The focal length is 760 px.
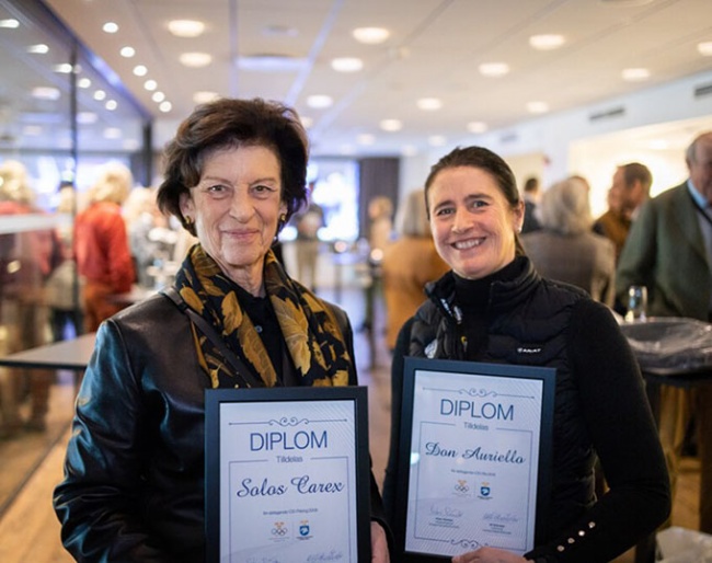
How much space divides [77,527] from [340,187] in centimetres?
1809

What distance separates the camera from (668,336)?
3.02m

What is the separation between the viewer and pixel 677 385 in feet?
9.27

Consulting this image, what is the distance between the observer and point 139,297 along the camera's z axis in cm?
547

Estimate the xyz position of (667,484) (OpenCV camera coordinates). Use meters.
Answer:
(0.61, 0.39, 1.48)

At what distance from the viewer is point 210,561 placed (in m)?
1.23

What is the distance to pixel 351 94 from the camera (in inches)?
376

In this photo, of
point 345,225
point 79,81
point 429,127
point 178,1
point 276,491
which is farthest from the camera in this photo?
point 345,225

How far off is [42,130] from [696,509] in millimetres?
4561

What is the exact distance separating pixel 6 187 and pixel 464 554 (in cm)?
347

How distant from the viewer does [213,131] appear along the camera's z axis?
4.79 feet

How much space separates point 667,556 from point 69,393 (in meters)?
4.69

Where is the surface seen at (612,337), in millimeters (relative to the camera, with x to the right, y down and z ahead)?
(512, 112, 1515)

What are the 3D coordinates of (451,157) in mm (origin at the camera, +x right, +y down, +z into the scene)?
(219, -284, 1737)

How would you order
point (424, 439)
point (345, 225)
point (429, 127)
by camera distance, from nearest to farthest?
point (424, 439), point (429, 127), point (345, 225)

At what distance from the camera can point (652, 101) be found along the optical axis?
8.77 metres

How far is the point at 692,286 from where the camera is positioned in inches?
151

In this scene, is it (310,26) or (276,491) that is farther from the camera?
(310,26)

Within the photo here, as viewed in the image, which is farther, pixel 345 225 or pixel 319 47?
pixel 345 225

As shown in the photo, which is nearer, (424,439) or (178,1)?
(424,439)

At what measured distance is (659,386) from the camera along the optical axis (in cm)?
309

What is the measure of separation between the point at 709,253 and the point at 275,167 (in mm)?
3005

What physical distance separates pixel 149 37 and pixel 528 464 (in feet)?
18.6
